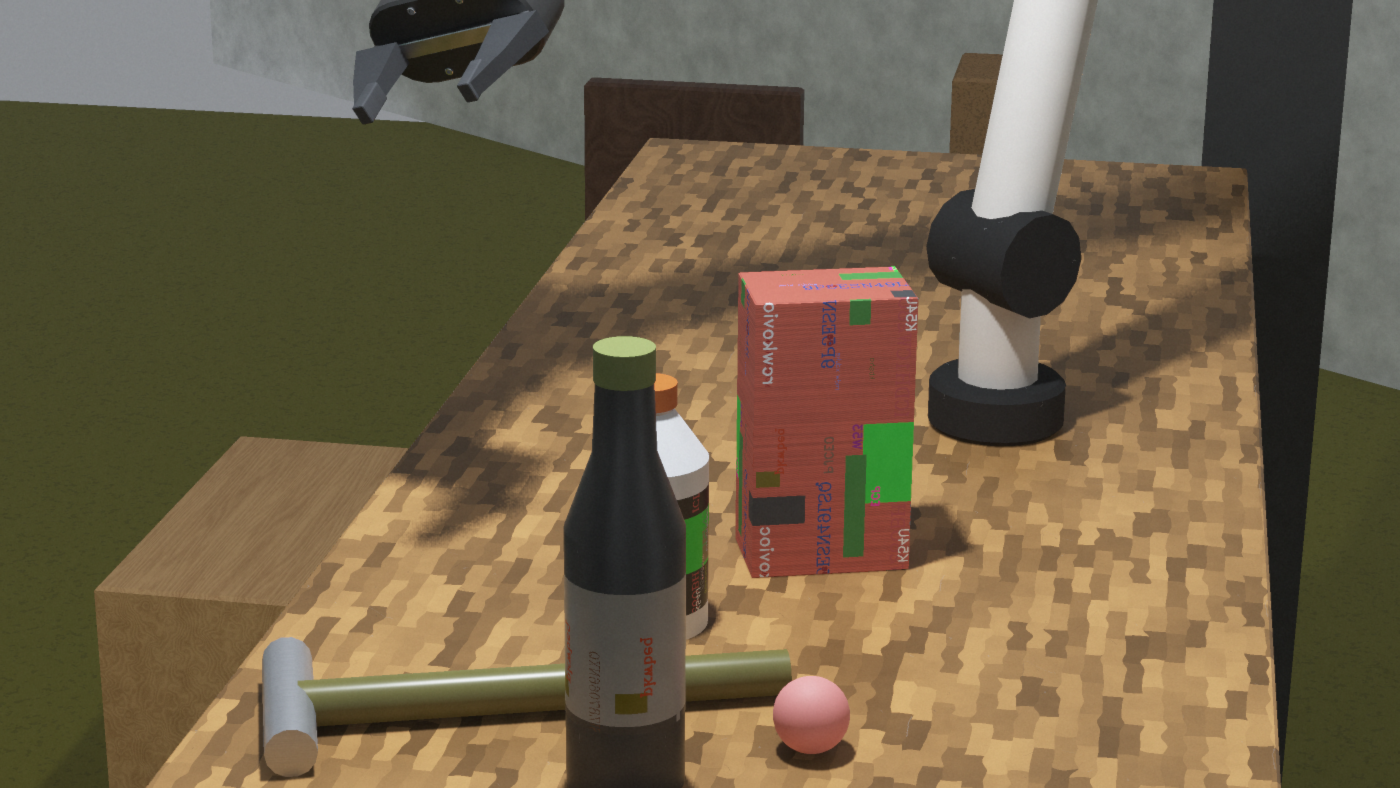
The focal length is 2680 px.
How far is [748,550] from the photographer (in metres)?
1.598

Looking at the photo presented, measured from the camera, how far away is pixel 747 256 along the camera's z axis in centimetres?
220.2

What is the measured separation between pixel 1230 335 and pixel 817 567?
0.558 meters

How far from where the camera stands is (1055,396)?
1801 mm

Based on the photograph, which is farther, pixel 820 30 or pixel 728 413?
pixel 820 30

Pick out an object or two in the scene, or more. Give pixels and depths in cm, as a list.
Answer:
- bottle (625, 590): 128.8 cm
- ball (811, 714): 136.0 cm

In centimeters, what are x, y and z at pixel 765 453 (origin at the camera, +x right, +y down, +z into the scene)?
(3.8, 3.5, 156.4)

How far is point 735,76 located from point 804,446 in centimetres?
394.1

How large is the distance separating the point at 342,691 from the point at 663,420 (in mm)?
233

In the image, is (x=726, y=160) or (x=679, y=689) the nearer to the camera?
(x=679, y=689)

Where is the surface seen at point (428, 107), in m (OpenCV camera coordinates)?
(-0.625, -0.659, 6.172)

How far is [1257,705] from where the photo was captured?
1.438 metres

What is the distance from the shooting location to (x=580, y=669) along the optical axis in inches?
51.64

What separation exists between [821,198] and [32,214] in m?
3.423

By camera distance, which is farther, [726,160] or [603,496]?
[726,160]

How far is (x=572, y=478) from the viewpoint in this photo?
1.739 m

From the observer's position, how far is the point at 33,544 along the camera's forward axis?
152.14 inches

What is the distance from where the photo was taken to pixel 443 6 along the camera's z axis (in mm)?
1532
